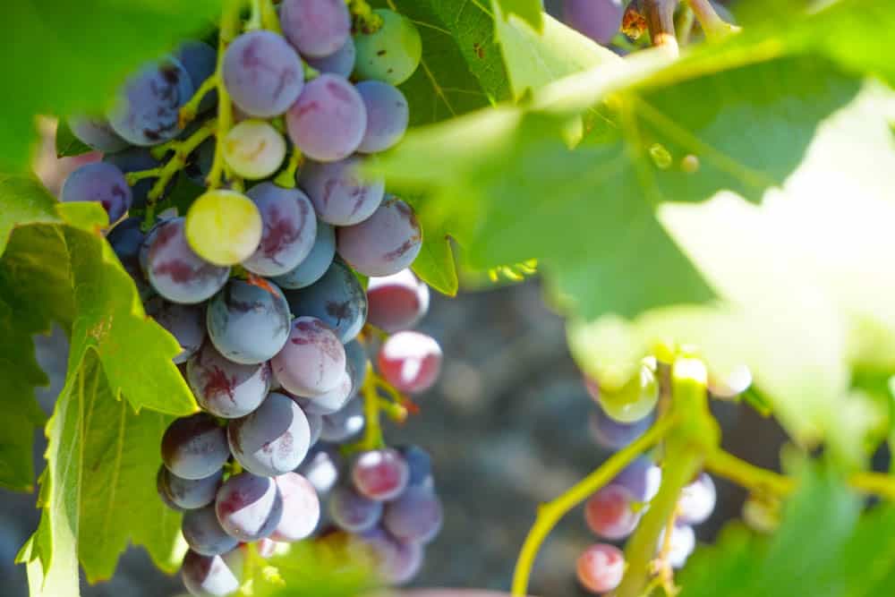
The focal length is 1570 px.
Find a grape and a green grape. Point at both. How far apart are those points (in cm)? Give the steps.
Grape: at (282, 229), depth ≈ 28.8 cm
Green grape: at (224, 227), depth ≈ 28.0 cm
Difference in the image plane ≈ 1.0 cm
Depth difference = 28.8 - 28.0 = 0.8 cm
Straight-line distance = sqrt(difference in the image plane^2 + depth difference^2) = sqrt(1.0^2 + 0.8^2) = 1.3 cm
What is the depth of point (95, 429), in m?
0.339
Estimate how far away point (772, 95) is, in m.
0.279
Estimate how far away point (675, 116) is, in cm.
28.1
